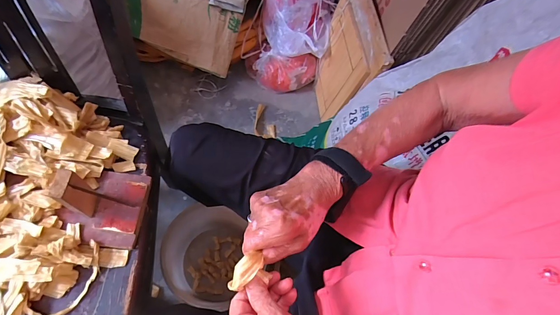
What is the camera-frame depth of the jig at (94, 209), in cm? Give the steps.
Edge pixels: (49, 192), (149, 192)
True size across the line of sight ~ 14.7 cm
Size in pixels = 149 - 49 = 100 px
Focal length ~ 290 px
Distance from the camera = focal length * true size / size in pixels = 290 * 14.7 / 100 = 42.6 cm
